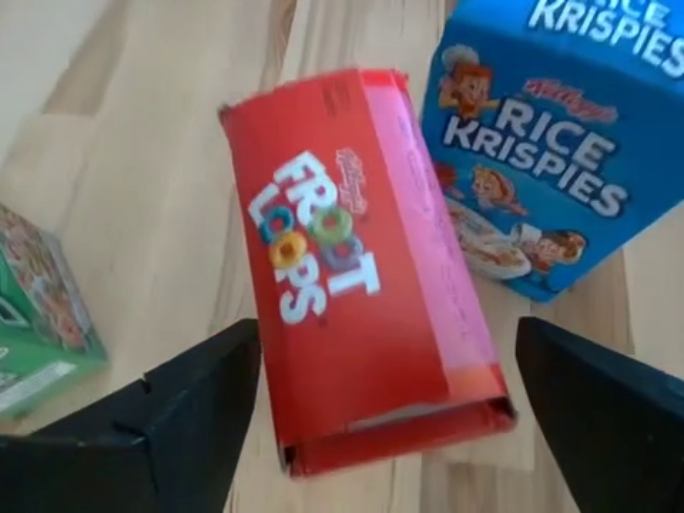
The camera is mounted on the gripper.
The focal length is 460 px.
gripper-frame in-plane fingertip move to the blue box seen at column 600, row 99:
0.048 m right / 0.053 m up
fingertip plane to the blue box seen at column 600, row 99:
0.018 m
the red box seen at column 388, row 389 distance (gripper tips):
0.041 m
